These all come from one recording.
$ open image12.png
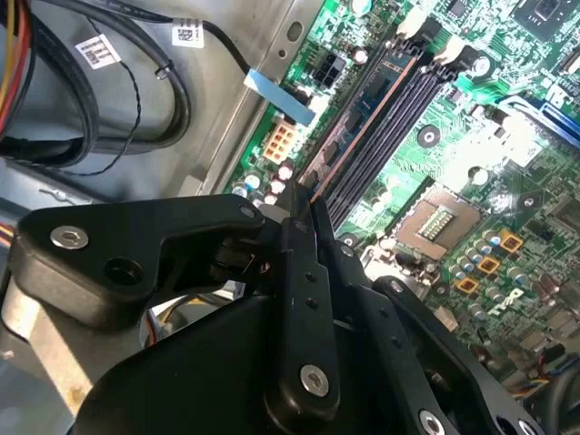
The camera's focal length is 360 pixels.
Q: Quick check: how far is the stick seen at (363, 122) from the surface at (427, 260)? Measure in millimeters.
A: Around 100 millimetres
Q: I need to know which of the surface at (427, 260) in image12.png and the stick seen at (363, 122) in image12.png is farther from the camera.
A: The surface at (427, 260) in image12.png
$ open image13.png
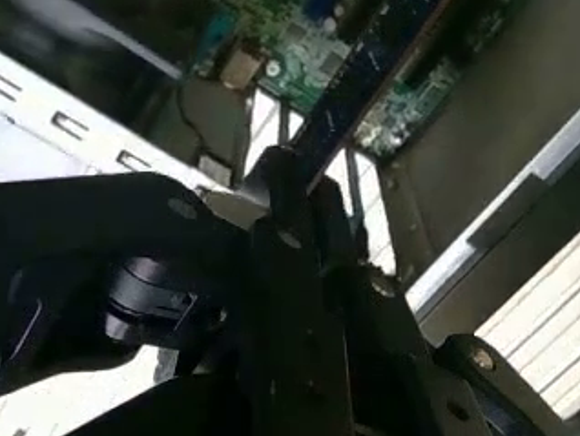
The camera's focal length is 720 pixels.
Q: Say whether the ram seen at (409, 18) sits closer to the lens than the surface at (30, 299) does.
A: No
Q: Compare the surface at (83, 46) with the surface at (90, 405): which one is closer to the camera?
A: The surface at (83, 46)
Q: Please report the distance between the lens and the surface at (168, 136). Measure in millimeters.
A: Around 235 millimetres
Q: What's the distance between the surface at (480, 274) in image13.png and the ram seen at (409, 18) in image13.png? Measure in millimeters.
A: Around 122 millimetres
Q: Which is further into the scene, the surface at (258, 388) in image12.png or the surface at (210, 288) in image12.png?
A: The surface at (210, 288) in image12.png
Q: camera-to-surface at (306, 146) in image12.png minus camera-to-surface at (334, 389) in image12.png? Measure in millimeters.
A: Around 120 millimetres
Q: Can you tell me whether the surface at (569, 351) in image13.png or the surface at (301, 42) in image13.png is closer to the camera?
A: The surface at (301, 42) in image13.png
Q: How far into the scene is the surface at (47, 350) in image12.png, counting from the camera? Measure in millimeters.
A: Around 65 millimetres
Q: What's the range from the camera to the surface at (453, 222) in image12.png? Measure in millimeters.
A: Around 211 millimetres
